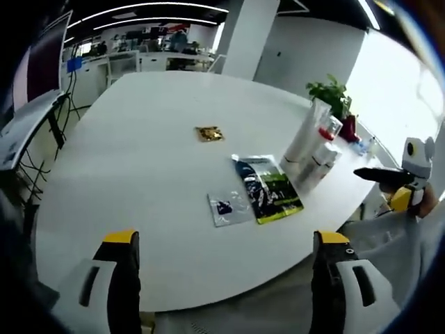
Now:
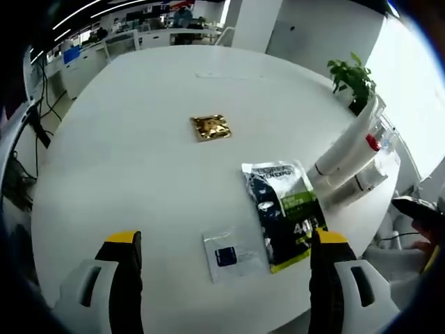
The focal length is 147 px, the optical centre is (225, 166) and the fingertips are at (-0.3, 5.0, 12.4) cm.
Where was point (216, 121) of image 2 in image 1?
[213, 130]
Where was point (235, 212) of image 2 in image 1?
[229, 183]
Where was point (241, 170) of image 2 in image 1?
[231, 158]
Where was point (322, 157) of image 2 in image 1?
[288, 149]
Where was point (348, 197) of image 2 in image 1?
[310, 174]
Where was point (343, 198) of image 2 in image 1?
[307, 176]
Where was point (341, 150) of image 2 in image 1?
[300, 140]
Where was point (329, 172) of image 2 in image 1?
[295, 159]
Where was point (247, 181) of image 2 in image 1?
[236, 165]
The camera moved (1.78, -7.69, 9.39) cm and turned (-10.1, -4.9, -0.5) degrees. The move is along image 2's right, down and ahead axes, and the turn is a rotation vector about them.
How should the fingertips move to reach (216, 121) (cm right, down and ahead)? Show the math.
Same point in image 1: (213, 130)
Lens distortion: small
With the camera's turn undone = (213, 130) rotated by (10.1, 4.9, 0.5) degrees = (226, 101)
Shift in y = 101 - 121 = -20 px
Pixels from centre = 101 - 166 = -65 px
Depth = (focal length * move down - pixels from centre * move ahead) / shift = (147 * (-7.69) - (-65) * 9.39) / (-20) = (-1130.43 - (-610.35)) / (-20) = -520.08 / (-20) = 26.0 cm
Right of the camera ≈ -1.5 cm
Down from the camera ≈ -8.2 cm
Offset = (right, down, depth) - fingertips = (-1.5, -8.2, 26.0) - (-0.3, 5.0, 12.4) = (-1.2, -13.2, 13.6) cm
Would the fingertips close on that exact spot? no
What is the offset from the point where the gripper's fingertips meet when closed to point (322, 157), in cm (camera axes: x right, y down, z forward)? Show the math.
Same point in image 1: (288, 149)
Lens distortion: noticeable, but triangulation still works here
With the camera's turn undone = (288, 149) rotated by (10.1, 4.9, 0.5) degrees = (307, 121)
Shift in y = 121 - 157 = -36 px
Pixels from centre = 121 - 166 = -45 px
Depth = (focal length * move down - pixels from centre * move ahead) / shift = (147 * (-7.69) - (-45) * 9.39) / (-36) = (-1130.43 - (-422.55)) / (-36) = -707.88 / (-36) = 19.7 cm
Right of the camera ≈ 15.4 cm
Down from the camera ≈ -1.4 cm
Offset = (right, down, depth) - fingertips = (15.4, -1.4, 19.7) - (-0.3, 5.0, 12.4) = (15.7, -6.4, 7.3) cm
Would the fingertips close on that exact spot? no
